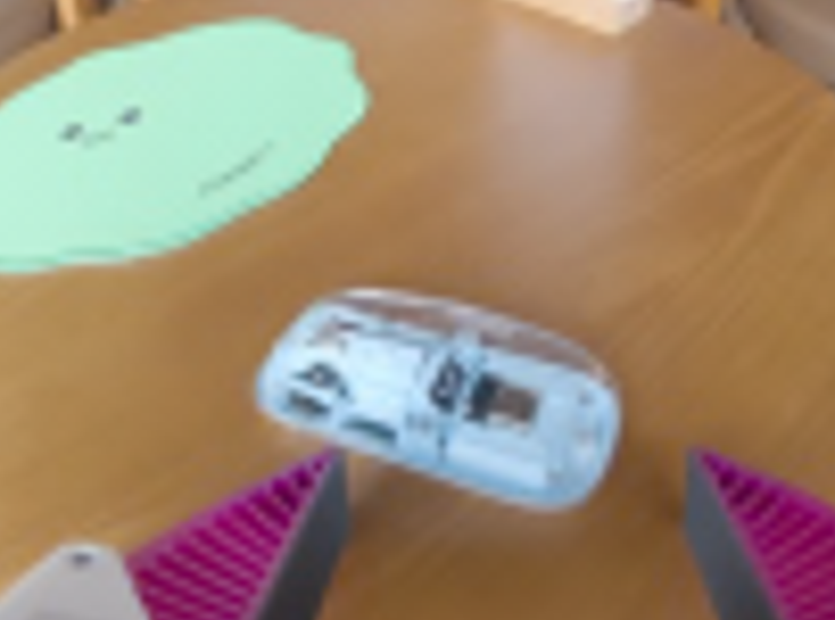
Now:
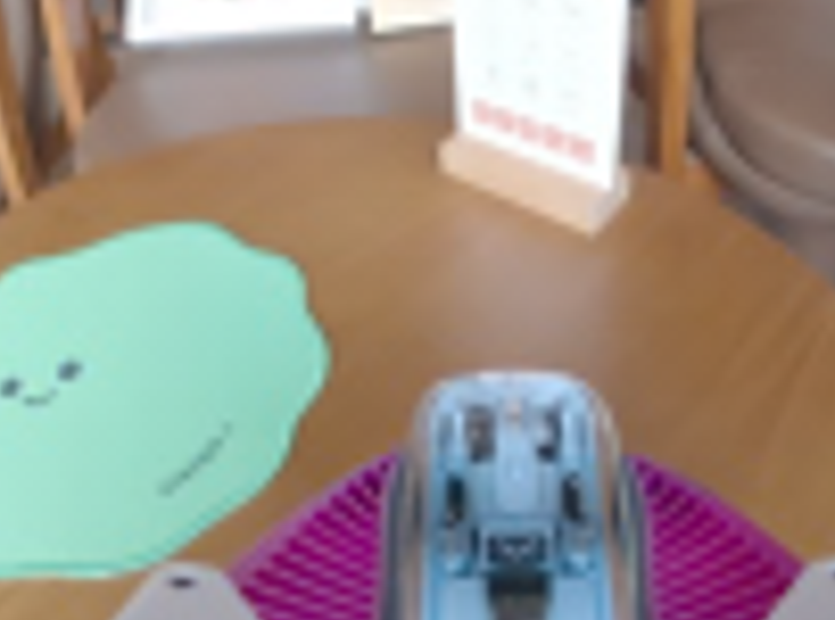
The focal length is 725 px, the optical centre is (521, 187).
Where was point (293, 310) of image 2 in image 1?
[341, 70]
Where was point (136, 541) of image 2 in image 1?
[170, 227]
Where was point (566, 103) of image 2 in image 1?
out of view
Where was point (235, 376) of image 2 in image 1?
[283, 114]
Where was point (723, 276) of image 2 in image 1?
[728, 73]
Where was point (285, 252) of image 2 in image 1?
[338, 35]
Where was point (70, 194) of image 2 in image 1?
[142, 11]
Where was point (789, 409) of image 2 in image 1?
[781, 165]
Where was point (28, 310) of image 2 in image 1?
[97, 81]
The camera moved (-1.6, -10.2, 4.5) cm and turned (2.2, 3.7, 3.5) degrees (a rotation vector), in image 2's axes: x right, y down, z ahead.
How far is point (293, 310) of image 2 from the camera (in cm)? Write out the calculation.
Same point in image 1: (341, 70)
Lens distortion: too large to triangulate
Depth by eye ≈ 34.1 cm
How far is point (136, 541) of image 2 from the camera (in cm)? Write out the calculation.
Same point in image 1: (170, 227)
Lens distortion: too large to triangulate
Depth by eye ≈ 23.2 cm
